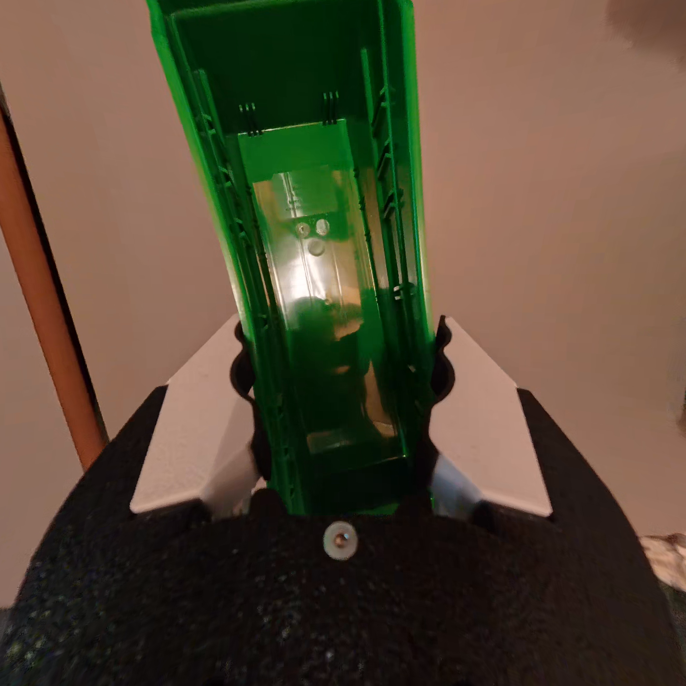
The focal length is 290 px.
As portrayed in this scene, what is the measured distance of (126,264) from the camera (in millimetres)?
271

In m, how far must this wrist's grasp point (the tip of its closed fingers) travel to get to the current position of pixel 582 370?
0.314

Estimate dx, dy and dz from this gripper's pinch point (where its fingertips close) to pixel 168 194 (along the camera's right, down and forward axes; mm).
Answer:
(-157, -119, 105)

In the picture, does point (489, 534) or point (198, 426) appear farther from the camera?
point (198, 426)

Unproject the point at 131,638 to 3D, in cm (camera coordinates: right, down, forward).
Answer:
(-2.9, 4.1, 4.0)

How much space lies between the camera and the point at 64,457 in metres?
0.296

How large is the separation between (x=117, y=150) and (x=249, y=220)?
0.178 m

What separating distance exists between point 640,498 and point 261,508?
0.525 metres

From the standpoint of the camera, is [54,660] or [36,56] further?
[36,56]

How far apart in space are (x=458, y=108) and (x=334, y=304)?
0.205 metres

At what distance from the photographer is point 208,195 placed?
0.121 m

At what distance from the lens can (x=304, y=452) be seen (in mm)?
207

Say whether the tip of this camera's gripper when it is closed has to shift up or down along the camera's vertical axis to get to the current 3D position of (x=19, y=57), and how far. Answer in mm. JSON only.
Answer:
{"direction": "up", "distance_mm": 212}

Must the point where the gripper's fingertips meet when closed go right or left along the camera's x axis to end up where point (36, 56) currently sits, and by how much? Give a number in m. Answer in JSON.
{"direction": "left", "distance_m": 0.243}

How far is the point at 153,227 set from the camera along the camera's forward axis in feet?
0.866

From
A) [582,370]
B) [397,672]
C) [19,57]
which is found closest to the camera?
[397,672]

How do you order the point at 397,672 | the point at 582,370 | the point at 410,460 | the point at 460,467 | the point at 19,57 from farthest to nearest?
the point at 582,370
the point at 19,57
the point at 410,460
the point at 460,467
the point at 397,672

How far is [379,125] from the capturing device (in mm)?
160

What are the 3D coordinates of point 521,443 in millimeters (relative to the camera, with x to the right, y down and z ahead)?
(45, 25, 72)

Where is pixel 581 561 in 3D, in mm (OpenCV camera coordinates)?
(42, 39, 51)

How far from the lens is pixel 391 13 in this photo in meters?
0.123

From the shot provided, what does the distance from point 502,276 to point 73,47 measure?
414 millimetres

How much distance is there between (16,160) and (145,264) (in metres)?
0.131

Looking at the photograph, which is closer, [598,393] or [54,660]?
[54,660]

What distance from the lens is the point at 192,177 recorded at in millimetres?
255

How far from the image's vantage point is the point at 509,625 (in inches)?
1.62

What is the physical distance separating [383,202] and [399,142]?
38mm
